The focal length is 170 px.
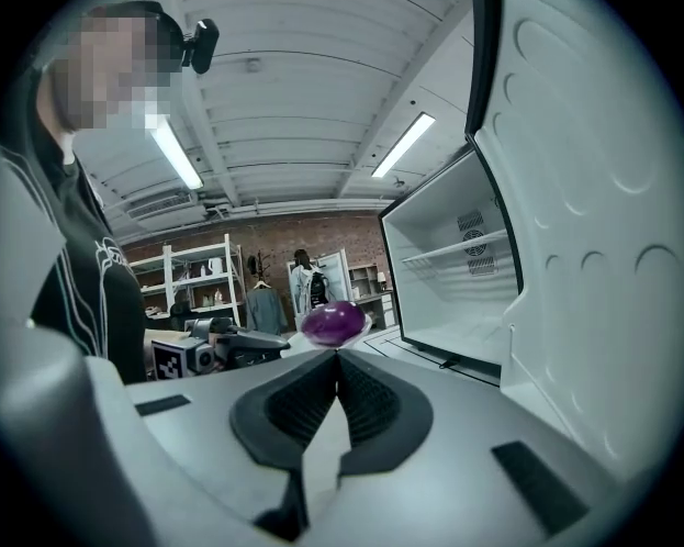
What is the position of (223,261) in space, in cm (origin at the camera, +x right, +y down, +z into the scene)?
(-191.3, -17.9, 233.0)

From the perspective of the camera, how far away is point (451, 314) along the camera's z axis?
56.1 cm

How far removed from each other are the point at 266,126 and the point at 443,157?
302.0 cm

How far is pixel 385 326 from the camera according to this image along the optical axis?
2.994m

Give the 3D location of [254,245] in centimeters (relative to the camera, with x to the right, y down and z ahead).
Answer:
(-162.1, -51.4, 281.7)

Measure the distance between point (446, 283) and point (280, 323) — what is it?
2.391 meters

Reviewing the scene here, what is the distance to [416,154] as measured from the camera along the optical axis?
236.1 cm

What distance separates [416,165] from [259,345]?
144.21 inches

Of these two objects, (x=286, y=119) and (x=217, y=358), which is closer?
(x=217, y=358)

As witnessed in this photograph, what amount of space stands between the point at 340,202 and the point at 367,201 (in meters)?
0.558

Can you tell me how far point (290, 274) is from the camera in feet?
8.053

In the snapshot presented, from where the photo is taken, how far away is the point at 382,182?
10.618 feet

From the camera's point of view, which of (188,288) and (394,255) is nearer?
(394,255)

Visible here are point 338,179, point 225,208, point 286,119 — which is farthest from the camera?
point 338,179

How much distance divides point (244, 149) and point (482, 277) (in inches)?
105.76

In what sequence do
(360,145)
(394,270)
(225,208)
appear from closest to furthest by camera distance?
1. (394,270)
2. (360,145)
3. (225,208)

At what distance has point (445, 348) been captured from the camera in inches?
14.67

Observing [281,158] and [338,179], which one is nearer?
[281,158]

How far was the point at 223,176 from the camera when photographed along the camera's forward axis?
5.999 ft

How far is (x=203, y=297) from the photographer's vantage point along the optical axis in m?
2.051

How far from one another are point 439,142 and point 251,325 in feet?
13.551

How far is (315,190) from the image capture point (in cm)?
308.4

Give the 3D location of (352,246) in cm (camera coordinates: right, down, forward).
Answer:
(23.0, -56.4, 342.0)
